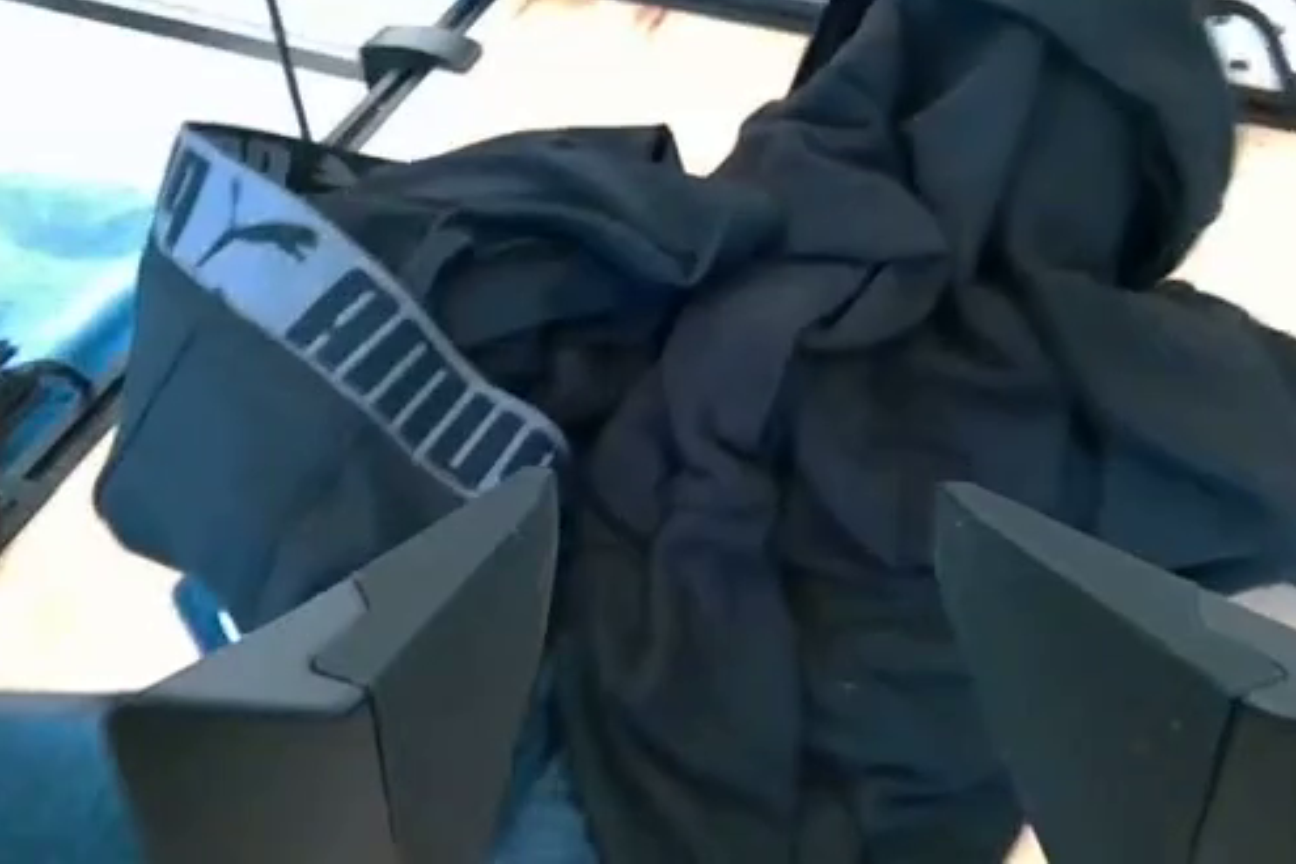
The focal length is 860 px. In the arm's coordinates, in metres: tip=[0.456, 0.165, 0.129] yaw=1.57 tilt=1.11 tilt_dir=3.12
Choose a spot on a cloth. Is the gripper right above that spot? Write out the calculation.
Cloth: pixel (839, 325)
Where the gripper would land: (689, 798)
Offset right in the image ≈ 0.035 m
Offset up in the image ≈ 0.094 m
Image right, in the arm's axes = (cos(yaw), sin(yaw)) = (cos(1.57), sin(1.57)) = (0.001, 1.000)
Image up, in the arm's axes = (-sin(yaw), cos(yaw)) = (-1.000, 0.001)
Move = offset right * image right + offset up * image up = 0.035 * (0.001, 1.000) + 0.094 * (-1.000, 0.001) = (-0.094, 0.035) m
Goal = tip + move = (0.456, 0.165) + (-0.094, 0.035) = (0.362, 0.200) m
Distance to move = sqrt((-0.094)^2 + 0.035^2) = 0.100 m
Lined up (within 0.02 m)? 0.100 >= 0.02, so no
